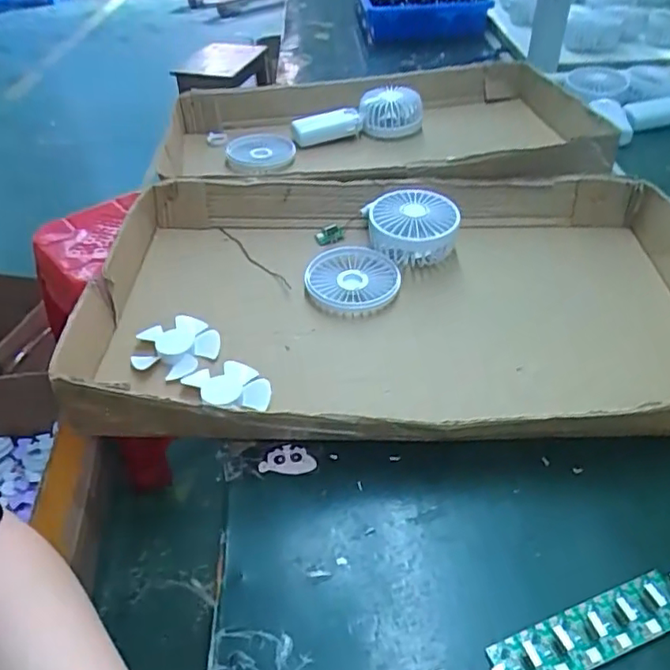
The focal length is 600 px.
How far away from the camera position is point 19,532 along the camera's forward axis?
342mm

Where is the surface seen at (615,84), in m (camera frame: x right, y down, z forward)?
(0.409, -0.365, 0.873)

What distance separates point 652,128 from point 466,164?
35.4 cm

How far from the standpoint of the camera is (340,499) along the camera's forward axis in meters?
0.405

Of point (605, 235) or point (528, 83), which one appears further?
point (528, 83)

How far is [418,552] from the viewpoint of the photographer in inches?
14.74

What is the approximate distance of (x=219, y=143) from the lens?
829 mm

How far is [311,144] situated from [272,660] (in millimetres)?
652

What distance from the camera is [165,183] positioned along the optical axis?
0.606 meters

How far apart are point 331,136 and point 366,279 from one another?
33.3cm

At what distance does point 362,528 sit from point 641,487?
0.189 meters

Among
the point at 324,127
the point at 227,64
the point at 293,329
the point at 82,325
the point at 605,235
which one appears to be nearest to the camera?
the point at 82,325

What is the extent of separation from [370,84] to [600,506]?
2.174 feet

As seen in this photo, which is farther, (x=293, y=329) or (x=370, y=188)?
(x=370, y=188)

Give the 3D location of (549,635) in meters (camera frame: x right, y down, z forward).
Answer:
(0.118, 0.166, 0.330)

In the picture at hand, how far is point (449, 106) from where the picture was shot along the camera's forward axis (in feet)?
2.877

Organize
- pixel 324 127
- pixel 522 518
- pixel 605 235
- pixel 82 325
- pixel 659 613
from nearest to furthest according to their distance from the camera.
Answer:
pixel 659 613, pixel 522 518, pixel 82 325, pixel 605 235, pixel 324 127

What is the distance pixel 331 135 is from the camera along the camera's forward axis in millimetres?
820

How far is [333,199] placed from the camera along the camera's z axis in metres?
0.637

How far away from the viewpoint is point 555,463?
1.375 ft

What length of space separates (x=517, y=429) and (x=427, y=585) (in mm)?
118

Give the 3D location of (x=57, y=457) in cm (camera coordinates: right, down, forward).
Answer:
(-50.4, 22.1, 108.5)

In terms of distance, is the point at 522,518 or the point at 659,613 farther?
the point at 522,518
